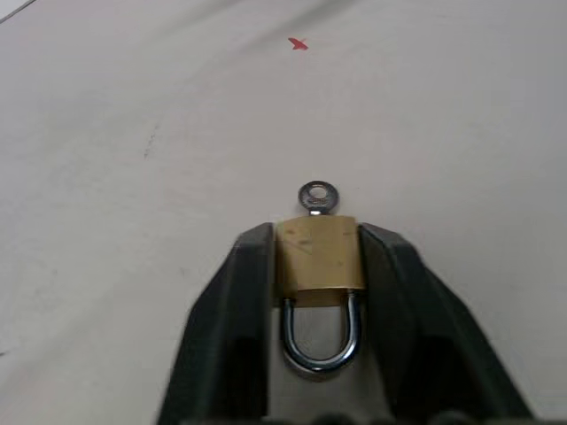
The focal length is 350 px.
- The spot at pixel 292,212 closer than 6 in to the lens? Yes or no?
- yes
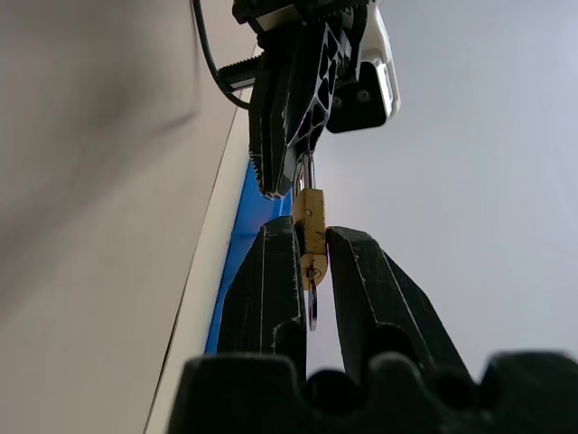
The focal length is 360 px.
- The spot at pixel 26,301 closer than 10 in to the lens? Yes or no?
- yes
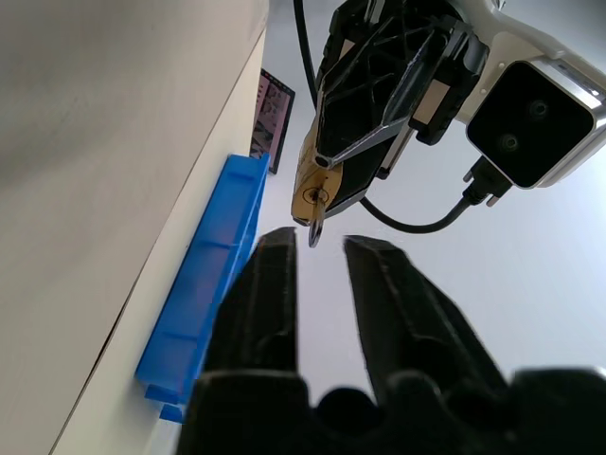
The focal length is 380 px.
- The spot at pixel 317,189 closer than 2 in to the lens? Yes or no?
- no
